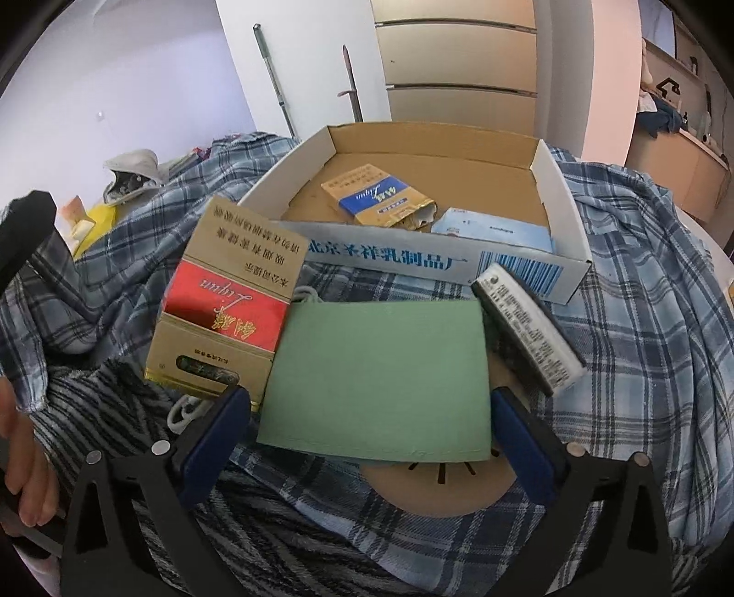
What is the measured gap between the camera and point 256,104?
4.235ft

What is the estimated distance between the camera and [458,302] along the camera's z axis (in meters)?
0.116

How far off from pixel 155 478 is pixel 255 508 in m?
0.060

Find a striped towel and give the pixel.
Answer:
(115,413)

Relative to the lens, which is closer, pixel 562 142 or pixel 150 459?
pixel 150 459

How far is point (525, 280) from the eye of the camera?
144 millimetres

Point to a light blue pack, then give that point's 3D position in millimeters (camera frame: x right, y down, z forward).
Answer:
(496,230), at (80, -47, 155)

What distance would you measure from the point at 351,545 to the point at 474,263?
153mm

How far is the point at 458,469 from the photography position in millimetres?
93

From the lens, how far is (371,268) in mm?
182

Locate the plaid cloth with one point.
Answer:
[642,322]

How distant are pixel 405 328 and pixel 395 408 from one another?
3.4 centimetres

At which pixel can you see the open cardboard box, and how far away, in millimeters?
(558,193), 170 millimeters

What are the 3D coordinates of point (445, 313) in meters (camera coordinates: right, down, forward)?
(0.034, 0.003, 0.115)

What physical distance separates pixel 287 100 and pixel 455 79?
3.425 ft

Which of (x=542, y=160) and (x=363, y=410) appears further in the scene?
(x=542, y=160)

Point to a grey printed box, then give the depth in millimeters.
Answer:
(528, 326), 100 millimeters

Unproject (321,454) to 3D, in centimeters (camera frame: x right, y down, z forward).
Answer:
(-1.7, 5.5, 9.5)

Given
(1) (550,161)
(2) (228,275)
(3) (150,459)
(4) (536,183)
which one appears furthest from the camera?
(4) (536,183)

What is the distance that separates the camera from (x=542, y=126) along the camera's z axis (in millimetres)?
1051

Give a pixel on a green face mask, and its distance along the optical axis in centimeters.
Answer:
[381,381], 10.5 centimeters

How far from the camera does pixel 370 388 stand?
10.5cm

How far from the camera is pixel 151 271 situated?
208 mm
